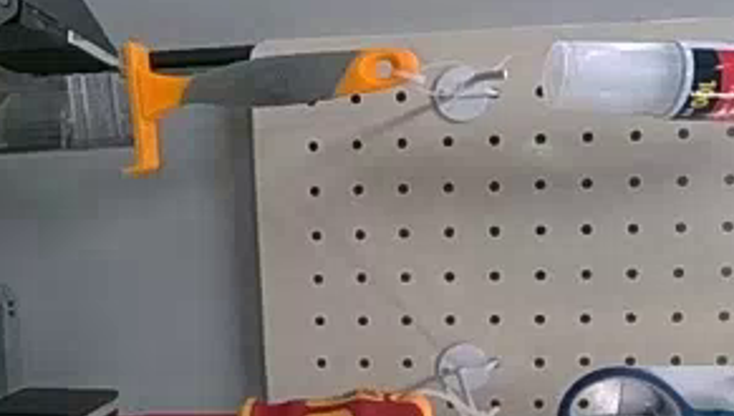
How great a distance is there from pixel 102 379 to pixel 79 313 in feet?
0.18

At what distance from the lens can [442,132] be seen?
351 mm

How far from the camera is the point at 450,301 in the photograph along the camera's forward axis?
357 millimetres

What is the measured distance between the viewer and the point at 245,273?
396 mm

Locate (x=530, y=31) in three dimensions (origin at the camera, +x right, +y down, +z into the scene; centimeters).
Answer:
(10.1, -10.9, 34.5)

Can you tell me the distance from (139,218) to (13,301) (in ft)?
0.40

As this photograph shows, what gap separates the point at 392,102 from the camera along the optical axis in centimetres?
35.2

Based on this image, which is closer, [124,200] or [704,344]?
[704,344]

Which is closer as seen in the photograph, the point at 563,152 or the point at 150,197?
the point at 563,152

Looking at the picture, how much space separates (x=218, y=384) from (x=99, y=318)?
0.10m

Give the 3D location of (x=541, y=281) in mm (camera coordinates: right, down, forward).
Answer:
(113, 48, 353)

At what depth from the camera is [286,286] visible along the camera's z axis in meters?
0.37

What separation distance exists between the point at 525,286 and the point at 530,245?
27 millimetres

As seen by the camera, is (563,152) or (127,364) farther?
(127,364)

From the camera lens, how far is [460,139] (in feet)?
1.15

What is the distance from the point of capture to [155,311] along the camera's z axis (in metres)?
0.40

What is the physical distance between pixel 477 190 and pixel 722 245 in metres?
0.16

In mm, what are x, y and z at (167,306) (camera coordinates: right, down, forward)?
(-149, 74, 403)

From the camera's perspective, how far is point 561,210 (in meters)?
0.35

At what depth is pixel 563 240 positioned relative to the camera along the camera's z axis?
1.150 ft

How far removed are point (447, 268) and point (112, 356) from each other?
26.4 centimetres
